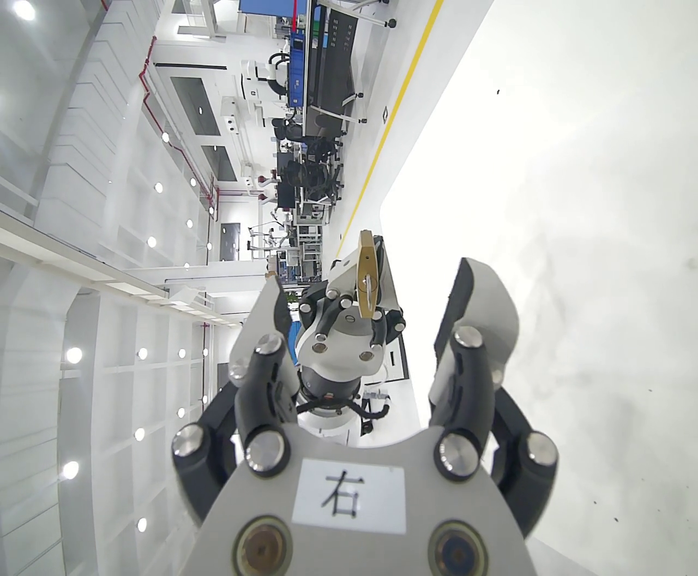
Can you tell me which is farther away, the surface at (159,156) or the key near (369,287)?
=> I think the surface at (159,156).
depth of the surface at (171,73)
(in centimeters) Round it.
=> Roughly 478 cm.
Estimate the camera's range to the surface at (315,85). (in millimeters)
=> Depth: 2798 mm.
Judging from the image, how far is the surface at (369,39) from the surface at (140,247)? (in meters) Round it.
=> The distance is about 4.55 m.
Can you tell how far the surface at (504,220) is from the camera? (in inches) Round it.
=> Maybe 12 in.
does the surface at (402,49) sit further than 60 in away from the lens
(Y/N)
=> Y.
